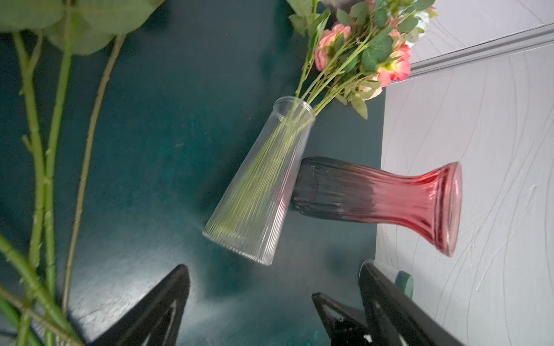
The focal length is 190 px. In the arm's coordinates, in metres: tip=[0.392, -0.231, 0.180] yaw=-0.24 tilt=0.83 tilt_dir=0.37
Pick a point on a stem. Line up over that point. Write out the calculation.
Stem: at (64, 299)
Going straight down, the gripper lands at: (174, 211)
Offset right in the picture ~ -0.087 m
Offset up in the picture ~ -0.056 m
Picture right, in the arm's axes = (cos(yaw), sin(yaw)) = (cos(-0.24), sin(-0.24)) = (0.971, -0.238)
Picture up, in the arm's axes = (-sin(yaw), cos(yaw)) = (0.238, 0.971)
Move = offset right * picture right + offset up * picture up = -0.087 * (0.971, -0.238) + (-0.056) * (0.238, 0.971) = (-0.098, -0.034) m
Target = tip + move = (0.392, -0.231) + (-0.098, -0.034) = (0.294, -0.265) m
Distance to move = sqrt((-0.098)**2 + (-0.034)**2) = 0.104 m
Already lined up (within 0.02 m)? 0.104 >= 0.02, so no
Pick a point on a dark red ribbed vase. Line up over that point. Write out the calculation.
Dark red ribbed vase: at (341, 190)
Going straight down, the gripper lands at: (174, 211)
Offset right in the picture ~ 0.197 m
Offset up in the picture ~ 0.013 m
Picture right, in the arm's axes = (cos(yaw), sin(yaw)) = (cos(-0.24), sin(-0.24)) = (0.971, -0.238)
Picture up, in the arm's axes = (-sin(yaw), cos(yaw)) = (0.238, 0.971)
Move = offset right * picture right + offset up * picture up = 0.197 * (0.971, -0.238) + 0.013 * (0.238, 0.971) = (0.194, -0.034) m
Target = tip + move = (0.392, -0.231) + (0.194, -0.034) = (0.586, -0.265) m
Distance to move = sqrt(0.194**2 + (-0.034)**2) = 0.197 m
Already lined up (within 0.02 m)? 0.197 >= 0.02, so no
